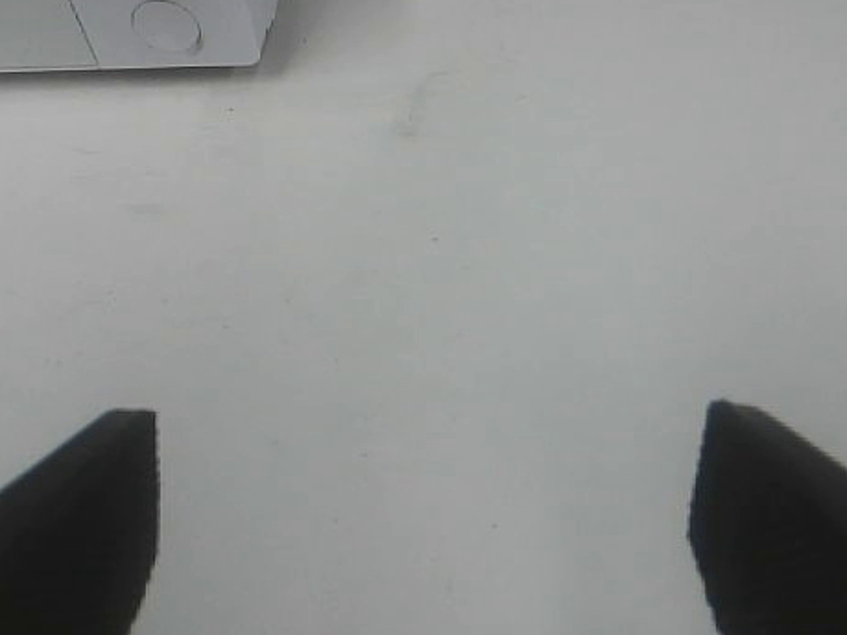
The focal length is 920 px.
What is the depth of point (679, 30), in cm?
54.4
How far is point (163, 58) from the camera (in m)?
0.51
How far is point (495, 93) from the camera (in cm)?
51.7
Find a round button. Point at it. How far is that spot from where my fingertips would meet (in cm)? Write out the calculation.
Where the fingertips would meet: pixel (428, 473), depth ≈ 12.0 cm
Round button: pixel (165, 24), depth ≈ 49.5 cm
Forward = object depth - fingertip depth = 49.5 - 12.0 = 37.5 cm
Right of the fingertips ≈ -14.0 cm
Down from the fingertips ≈ -14.3 cm
Total distance = √(forward² + right² + down²) = √(37.5² + (-14.0)² + (-14.3)²) = 42.5 cm
